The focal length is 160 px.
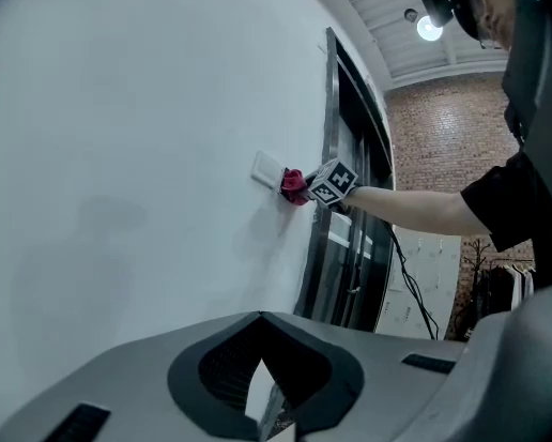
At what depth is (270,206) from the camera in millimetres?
447

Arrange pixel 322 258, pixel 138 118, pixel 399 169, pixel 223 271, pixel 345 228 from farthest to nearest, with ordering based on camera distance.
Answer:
pixel 399 169, pixel 345 228, pixel 322 258, pixel 223 271, pixel 138 118

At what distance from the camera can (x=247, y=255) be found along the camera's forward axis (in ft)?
1.280

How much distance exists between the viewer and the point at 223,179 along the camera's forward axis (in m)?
0.343

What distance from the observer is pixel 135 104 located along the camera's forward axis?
0.199 m

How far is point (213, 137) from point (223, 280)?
1.065ft

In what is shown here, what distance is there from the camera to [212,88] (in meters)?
0.310

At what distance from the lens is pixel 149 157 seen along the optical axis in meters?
0.232

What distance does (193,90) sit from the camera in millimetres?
278

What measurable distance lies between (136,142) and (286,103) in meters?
0.488

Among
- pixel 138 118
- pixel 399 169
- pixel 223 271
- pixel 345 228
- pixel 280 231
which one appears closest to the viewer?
pixel 138 118

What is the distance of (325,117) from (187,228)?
79.1 cm

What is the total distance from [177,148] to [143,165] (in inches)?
2.86

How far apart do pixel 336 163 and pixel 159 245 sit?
386 millimetres

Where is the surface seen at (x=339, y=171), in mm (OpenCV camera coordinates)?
(137, -105, 331)

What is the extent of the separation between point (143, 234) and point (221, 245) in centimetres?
16.0

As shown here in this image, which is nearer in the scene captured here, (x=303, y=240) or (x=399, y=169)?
(x=303, y=240)

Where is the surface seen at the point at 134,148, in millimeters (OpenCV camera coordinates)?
(-246, -131, 212)

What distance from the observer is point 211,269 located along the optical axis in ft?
1.057

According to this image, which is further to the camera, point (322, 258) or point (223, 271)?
point (322, 258)

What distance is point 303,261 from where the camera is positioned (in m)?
0.560

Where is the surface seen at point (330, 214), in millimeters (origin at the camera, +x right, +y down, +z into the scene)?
(212, -26, 624)

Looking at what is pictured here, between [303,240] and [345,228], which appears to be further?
[345,228]
